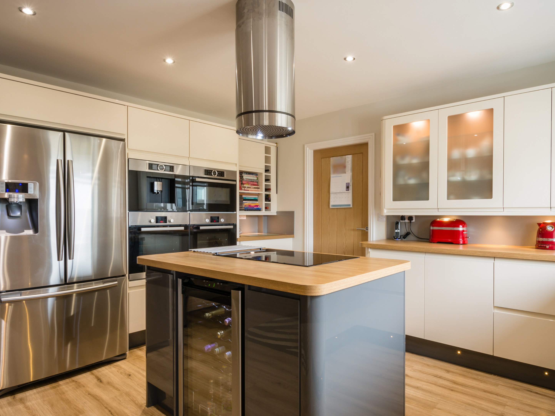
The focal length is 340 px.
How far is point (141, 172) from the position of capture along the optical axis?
291 cm

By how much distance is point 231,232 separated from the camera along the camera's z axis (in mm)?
3582

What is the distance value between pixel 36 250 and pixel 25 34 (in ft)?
4.66

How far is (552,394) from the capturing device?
2164 mm

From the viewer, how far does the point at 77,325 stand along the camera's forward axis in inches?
97.3

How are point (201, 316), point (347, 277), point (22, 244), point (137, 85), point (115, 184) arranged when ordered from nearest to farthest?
point (347, 277) → point (201, 316) → point (22, 244) → point (115, 184) → point (137, 85)

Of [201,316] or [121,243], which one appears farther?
[121,243]

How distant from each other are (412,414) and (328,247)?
2.29 m

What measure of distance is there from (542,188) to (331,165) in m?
2.11

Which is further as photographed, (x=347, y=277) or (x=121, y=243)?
(x=121, y=243)

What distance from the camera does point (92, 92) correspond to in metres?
3.22

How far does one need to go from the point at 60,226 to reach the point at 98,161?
1.82ft

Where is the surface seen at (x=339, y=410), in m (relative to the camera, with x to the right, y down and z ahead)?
(0.23, 0.75, 1.25)

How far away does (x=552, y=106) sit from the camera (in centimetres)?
234

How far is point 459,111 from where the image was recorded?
8.99 ft

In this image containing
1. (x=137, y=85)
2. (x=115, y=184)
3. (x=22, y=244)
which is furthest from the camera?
(x=137, y=85)

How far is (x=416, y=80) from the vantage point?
9.80ft

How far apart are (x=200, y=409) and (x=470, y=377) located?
75.5 inches

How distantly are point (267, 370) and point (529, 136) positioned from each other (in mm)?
2473

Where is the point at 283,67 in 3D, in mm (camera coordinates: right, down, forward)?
(37, -771, 1856)

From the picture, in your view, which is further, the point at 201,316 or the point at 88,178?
the point at 88,178

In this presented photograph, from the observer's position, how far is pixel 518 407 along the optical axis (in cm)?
201

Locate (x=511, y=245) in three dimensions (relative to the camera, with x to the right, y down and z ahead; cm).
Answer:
(194, 31, 276)
